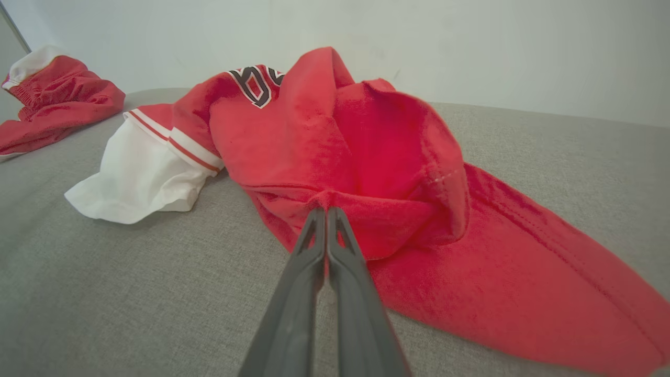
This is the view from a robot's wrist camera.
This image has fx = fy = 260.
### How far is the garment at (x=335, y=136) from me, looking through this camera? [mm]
around 137 mm

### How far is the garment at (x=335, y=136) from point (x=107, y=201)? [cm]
around 20.4 cm

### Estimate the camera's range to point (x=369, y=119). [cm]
around 16.5 cm

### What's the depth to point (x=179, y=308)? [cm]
around 15.3 cm

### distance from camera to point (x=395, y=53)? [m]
around 0.498 m

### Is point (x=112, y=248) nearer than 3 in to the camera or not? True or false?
false

